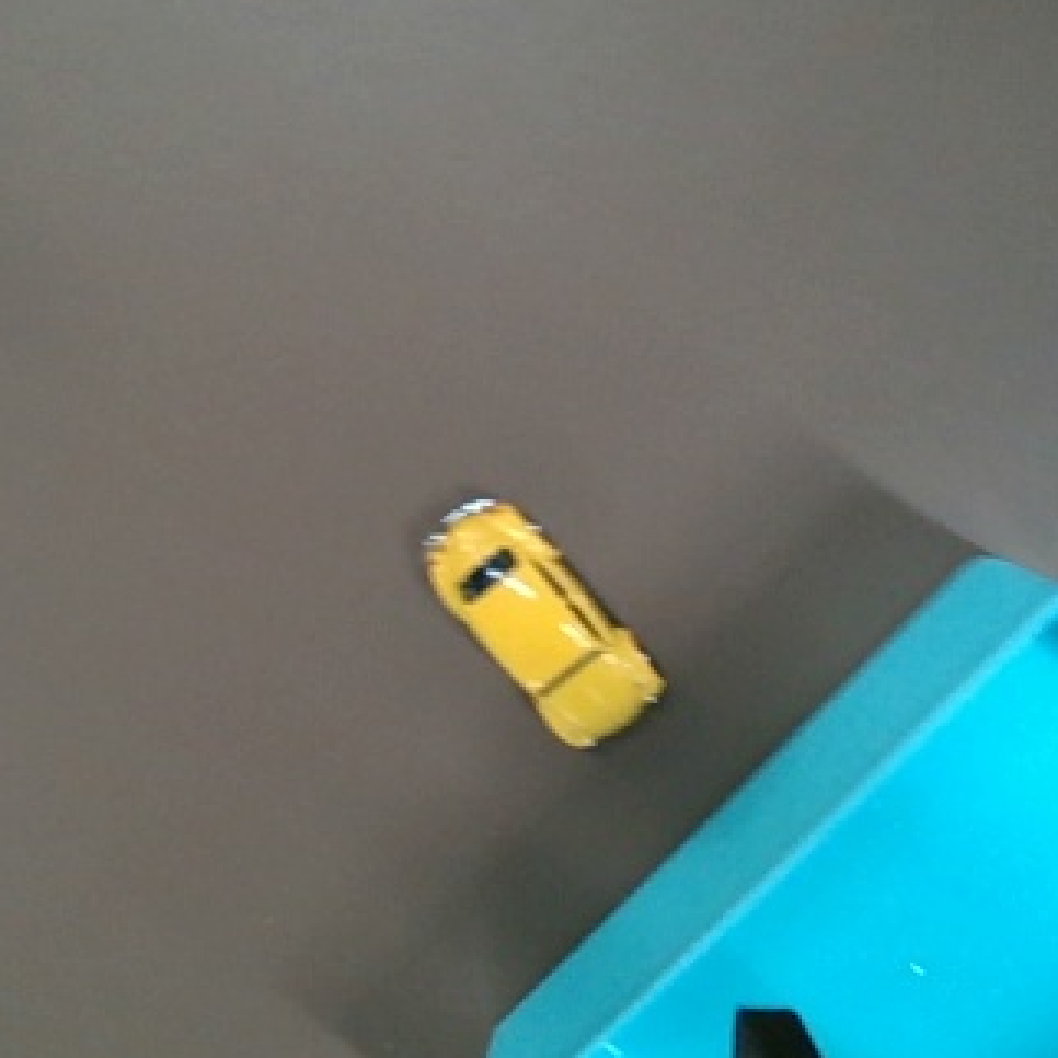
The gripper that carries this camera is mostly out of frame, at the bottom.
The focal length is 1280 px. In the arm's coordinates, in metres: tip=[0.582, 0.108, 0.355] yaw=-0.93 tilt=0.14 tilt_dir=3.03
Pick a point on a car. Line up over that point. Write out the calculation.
Car: pixel (507, 586)
Spot straight below the gripper: (500, 542)
Error right in the picture ≈ 0.003 m
Error up in the picture ≈ -0.016 m
Picture right, in the arm's axes = (cos(yaw), sin(yaw)) = (cos(-0.93), sin(-0.93)) = (0.598, -0.802)
Picture up, in the arm's axes = (-sin(yaw), cos(yaw)) = (0.802, 0.598)
Move = error right × picture right + error up × picture up = 0.003 × (0.598, -0.802) + (-0.016) × (0.802, 0.598) = (-0.011, -0.012) m
Goal = tip + move = (0.582, 0.108) + (-0.011, -0.012) = (0.571, 0.096) m
Distance to move = √((-0.011)² + (-0.012)²) = 0.016 m
Lined up before moving (within 0.02 m)? 0.016 < 0.02, so yes
